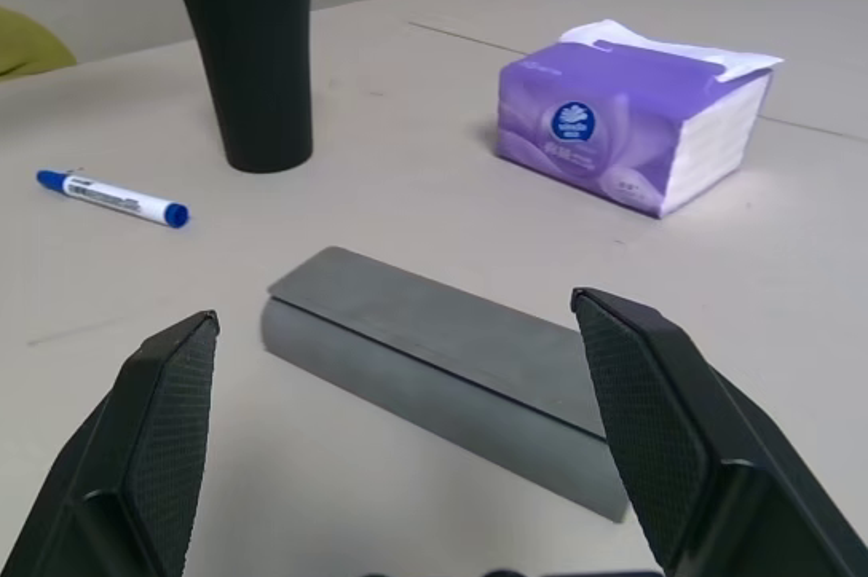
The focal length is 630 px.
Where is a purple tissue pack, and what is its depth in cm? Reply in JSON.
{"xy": [637, 126], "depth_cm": 32.7}
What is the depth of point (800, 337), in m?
0.263
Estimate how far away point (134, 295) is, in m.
0.318
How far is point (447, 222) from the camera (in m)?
0.357
